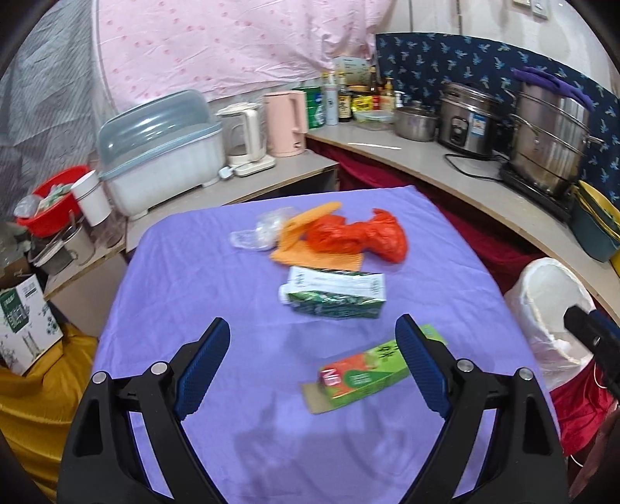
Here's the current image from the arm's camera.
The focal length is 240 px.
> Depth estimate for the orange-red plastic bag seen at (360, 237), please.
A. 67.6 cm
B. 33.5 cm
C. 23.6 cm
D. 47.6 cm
B. 33.5 cm
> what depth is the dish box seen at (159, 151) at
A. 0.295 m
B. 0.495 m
B. 0.495 m
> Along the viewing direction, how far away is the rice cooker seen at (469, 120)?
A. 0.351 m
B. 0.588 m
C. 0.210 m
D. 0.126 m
B. 0.588 m
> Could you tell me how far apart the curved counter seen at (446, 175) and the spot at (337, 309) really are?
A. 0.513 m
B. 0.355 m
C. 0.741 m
A. 0.513 m
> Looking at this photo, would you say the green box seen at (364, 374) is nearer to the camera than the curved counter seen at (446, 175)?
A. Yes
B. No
A. Yes
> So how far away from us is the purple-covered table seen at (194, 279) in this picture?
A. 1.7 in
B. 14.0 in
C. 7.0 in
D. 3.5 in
B. 14.0 in
